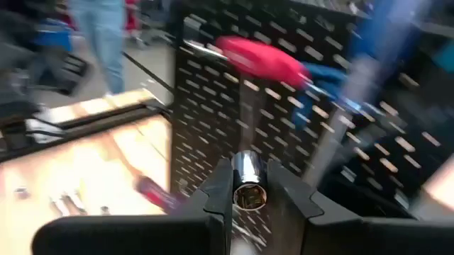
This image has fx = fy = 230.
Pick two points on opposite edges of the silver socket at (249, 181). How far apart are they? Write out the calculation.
Physical size ≈ 2.8 cm
Edges: (248, 150), (250, 210)
Size in the image = √((250 - 248)² + (210 - 150)²) = 60 px
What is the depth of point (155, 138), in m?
0.671
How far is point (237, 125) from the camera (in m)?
0.284
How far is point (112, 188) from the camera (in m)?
0.511
